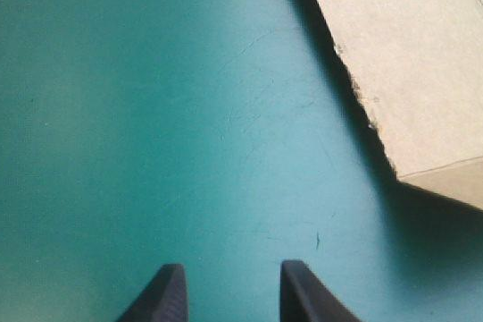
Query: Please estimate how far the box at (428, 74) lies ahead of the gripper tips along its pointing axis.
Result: around 135 mm
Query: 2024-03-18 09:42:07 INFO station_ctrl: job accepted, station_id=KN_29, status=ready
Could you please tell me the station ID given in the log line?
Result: It is KN_29.
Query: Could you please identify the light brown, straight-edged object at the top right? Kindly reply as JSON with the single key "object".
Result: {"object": "cardboard box"}
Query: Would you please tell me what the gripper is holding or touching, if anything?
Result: The gripper isn't holding anything, as there is nothing between its two open fingers.
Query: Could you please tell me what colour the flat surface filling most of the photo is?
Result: The flat surface is teal, a blue-green colour.
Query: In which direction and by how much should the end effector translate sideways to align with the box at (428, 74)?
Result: right by 105 mm
